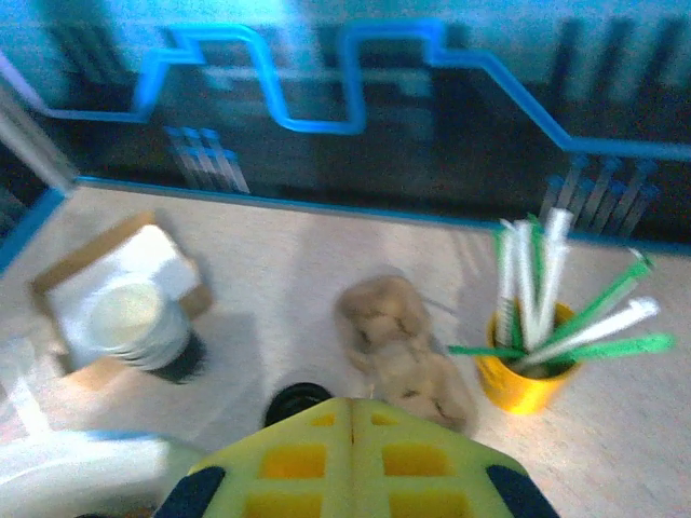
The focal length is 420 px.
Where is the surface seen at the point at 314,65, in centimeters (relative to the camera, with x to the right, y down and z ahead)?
(-4.0, -24.6, 52.3)

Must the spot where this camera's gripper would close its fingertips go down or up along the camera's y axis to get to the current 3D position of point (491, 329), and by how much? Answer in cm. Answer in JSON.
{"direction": "down", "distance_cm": 3.4}

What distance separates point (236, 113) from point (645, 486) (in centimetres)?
67.8

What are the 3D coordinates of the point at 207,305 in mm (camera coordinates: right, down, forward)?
(-207, 63, 628)

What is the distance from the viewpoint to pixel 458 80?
0.49m

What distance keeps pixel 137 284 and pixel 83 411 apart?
9.25 inches

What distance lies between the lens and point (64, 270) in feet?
2.19

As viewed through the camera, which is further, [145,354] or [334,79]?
[334,79]

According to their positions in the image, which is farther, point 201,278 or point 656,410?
point 201,278

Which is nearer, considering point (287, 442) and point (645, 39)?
point (287, 442)

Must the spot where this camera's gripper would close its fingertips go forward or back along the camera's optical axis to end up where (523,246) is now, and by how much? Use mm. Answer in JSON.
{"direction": "forward", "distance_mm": 297}

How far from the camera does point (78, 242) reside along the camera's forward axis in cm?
76.4

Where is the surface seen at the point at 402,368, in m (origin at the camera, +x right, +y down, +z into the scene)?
(0.059, 0.114, 0.457)

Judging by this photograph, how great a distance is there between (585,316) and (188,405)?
1.572 feet

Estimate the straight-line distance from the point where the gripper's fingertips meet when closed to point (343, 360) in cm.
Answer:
47.1

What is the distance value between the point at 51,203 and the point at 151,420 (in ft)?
1.94

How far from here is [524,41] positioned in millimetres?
432

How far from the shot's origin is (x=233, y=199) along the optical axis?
0.77 m

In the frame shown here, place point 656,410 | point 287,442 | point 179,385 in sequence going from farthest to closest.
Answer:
point 179,385 → point 656,410 → point 287,442

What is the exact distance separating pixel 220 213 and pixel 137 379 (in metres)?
0.31

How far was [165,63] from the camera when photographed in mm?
587

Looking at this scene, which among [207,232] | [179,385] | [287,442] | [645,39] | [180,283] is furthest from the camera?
[207,232]

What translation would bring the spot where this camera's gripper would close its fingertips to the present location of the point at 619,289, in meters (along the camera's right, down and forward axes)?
(0.239, -0.011, 0.276)

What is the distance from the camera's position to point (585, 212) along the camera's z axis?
0.59m

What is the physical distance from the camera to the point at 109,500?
39.8 cm

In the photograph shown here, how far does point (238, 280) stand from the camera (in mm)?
656

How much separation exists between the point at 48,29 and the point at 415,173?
565 millimetres
